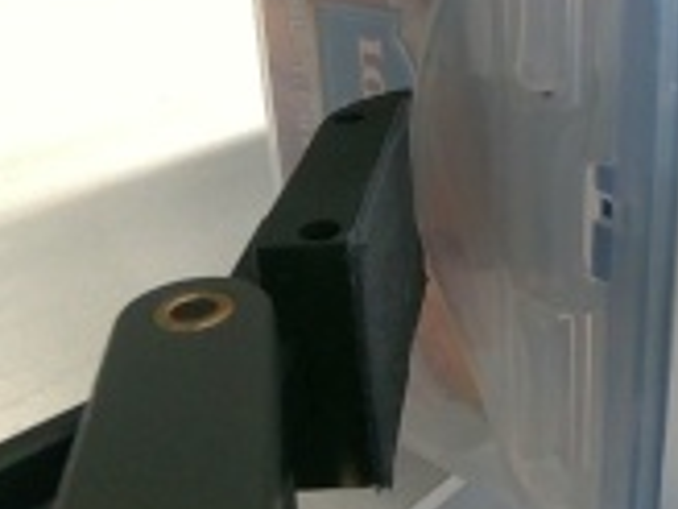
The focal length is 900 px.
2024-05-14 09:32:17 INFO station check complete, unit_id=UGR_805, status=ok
How far is pixel (324,440) from me, looking through this camera in millimeters?
Approx. 92 millimeters.
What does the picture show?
A black gripper jaw is right up beside a translucent plastic object, with a printed item behind it.
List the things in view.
Black gripper, clear plastic object, printed box-like item, pale surface
Could you estimate how far the point at pixel (551,6) is from the camera in millimeters?
Approx. 103 millimeters.
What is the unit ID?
The unit ID is UGR_805.
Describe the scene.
A dark gripper with a brass-ringed hole in one part reaches in from the lower left, its block-like jaw close to a clear, bluish plastic object on the right. Behind it is a box-like item with a blue panel and pale lettering. A pale surface at the left is partly lit by bright light.
Depth order question: does pixel (31,246) come after pixel (626,250) going away from the camera?
Yep.
Tell me the distance from the viewpoint to pixel (382,155). In millimeters, please.
Approx. 101 millimeters.
